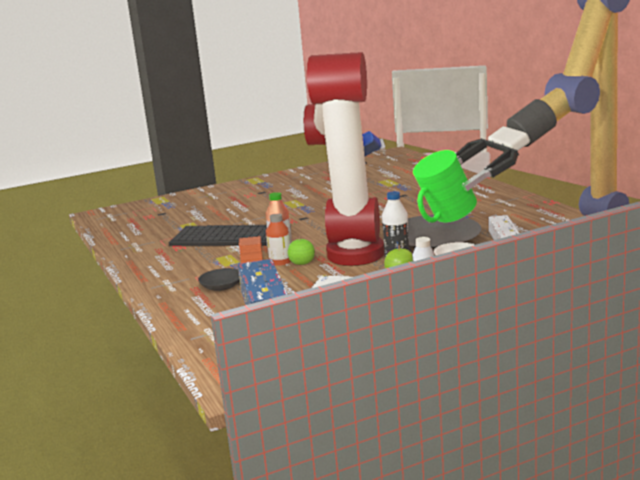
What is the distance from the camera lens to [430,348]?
1399mm

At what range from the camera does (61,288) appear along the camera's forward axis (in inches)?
159.96

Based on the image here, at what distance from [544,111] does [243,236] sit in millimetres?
893

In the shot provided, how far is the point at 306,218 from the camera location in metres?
2.393

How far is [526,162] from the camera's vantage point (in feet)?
16.942

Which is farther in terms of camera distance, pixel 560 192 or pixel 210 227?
pixel 560 192

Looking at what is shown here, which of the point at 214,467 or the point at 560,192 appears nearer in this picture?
the point at 214,467

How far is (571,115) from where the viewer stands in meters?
4.782

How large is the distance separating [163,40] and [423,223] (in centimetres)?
117.6

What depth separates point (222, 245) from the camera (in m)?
2.235

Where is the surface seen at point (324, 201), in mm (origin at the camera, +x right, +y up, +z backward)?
(13, 113, -2527)

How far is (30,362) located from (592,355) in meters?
2.429

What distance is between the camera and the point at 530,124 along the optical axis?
5.468 ft

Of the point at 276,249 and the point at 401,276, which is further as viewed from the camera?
the point at 276,249

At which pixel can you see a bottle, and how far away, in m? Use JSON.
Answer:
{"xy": [278, 240], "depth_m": 2.052}

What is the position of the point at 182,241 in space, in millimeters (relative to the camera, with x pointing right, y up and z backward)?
(-360, -4, -2259)

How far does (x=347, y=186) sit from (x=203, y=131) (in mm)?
1160

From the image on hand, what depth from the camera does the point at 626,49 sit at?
4.373 metres
